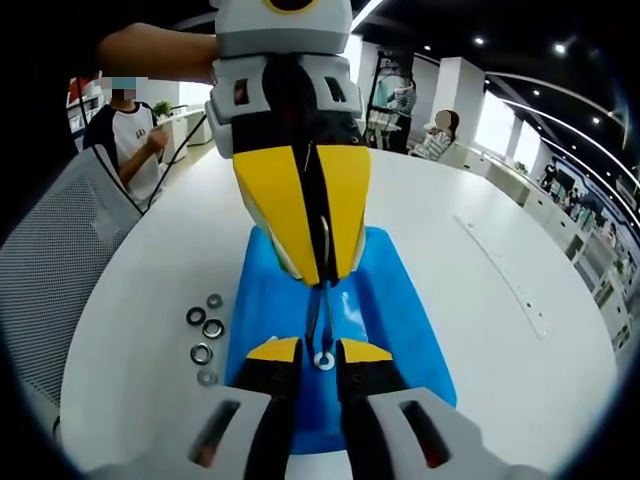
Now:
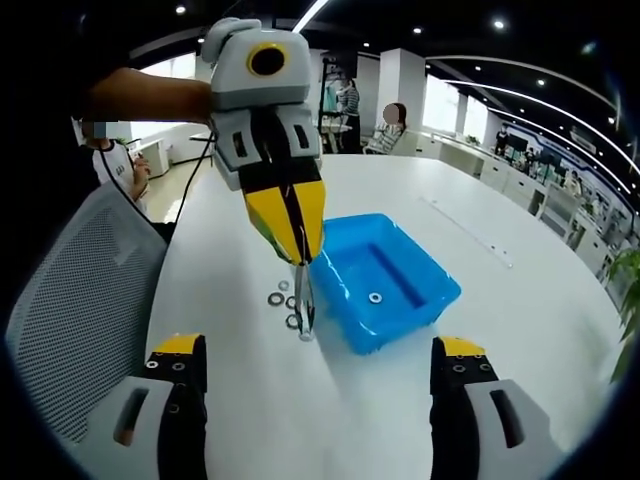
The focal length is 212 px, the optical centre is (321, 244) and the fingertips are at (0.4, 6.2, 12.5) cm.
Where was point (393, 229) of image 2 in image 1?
[391, 254]
